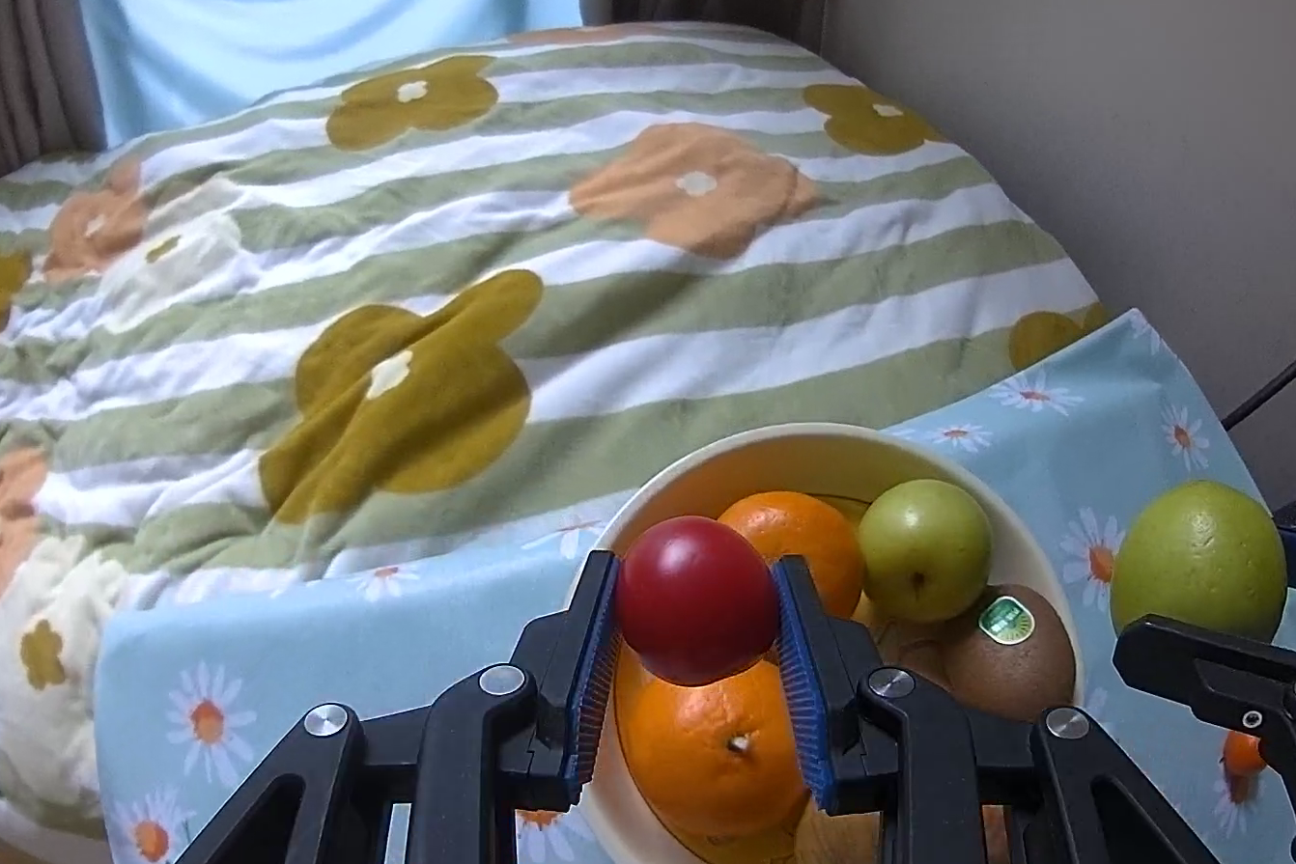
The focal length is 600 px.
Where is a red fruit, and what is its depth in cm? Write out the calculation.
Location: (694, 599)
Opposite edges: (632, 650), (757, 553)
Span in the image = √((757 - 632)² + (650 - 553)²) = 158 px
Actual span ≈ 2.9 cm
Distance from the camera = focal length · actual span / span in the image = 600 · 2.9 / 158 = 11.0 cm
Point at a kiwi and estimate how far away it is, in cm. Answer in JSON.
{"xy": [1012, 654], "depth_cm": 17.7}
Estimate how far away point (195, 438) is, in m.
0.41
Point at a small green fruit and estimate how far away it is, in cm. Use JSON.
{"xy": [923, 551], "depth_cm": 19.2}
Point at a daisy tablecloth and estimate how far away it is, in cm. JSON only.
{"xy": [246, 668], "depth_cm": 17.6}
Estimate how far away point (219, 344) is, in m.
0.47
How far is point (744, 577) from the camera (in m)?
0.10
